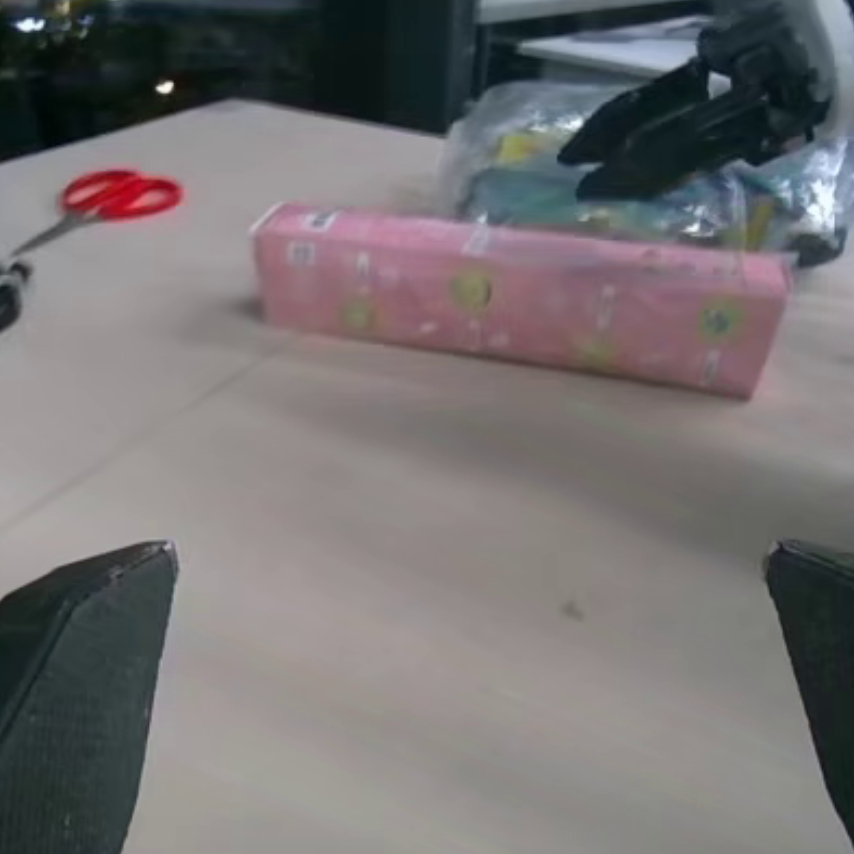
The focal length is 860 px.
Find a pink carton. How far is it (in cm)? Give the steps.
Location: (690, 317)
Endpoints: (258, 271), (778, 329)
Size in pixels = sqrt((778 - 258)**2 + (329 - 271)**2) = 523 px
Real size ~ 25.2 cm
Depth = focal length * real size / size in pixels = 860 * 25.2 / 523 = 41.4 cm
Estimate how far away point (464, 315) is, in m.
0.426
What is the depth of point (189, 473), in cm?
34.3
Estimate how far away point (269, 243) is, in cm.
43.1
